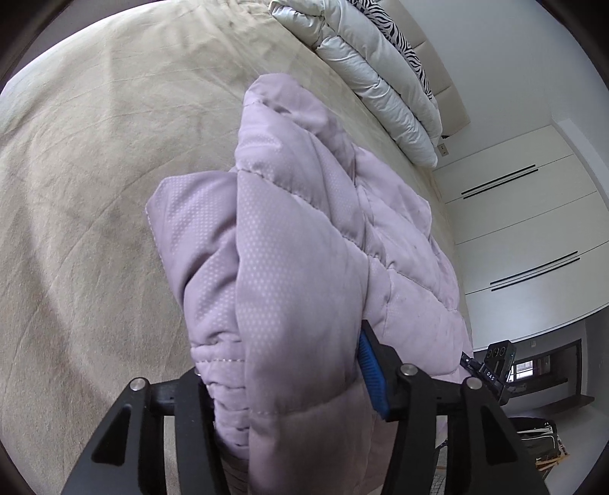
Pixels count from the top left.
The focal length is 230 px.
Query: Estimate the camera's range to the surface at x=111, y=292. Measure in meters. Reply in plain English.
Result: Around 0.082 meters.
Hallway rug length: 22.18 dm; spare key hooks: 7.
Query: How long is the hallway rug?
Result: 22.18 dm
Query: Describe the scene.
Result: A gripper reaches toward a pale purple quilted garment lying on a beige fabric surface that looks like a bed. Folded silvery bedding and a zebra-striped item sit at the far end. White cabinets with dark handles stand to the right.
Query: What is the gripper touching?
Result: The gripper is touching a puffy, pale purple quilted garment.
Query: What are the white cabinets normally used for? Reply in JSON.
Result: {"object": "white cabinets", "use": "storing clothes and household items"}
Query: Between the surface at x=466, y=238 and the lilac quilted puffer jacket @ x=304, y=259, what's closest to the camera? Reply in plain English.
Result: The lilac quilted puffer jacket @ x=304, y=259, by the look of it.
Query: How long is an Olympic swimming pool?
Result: 50 metres
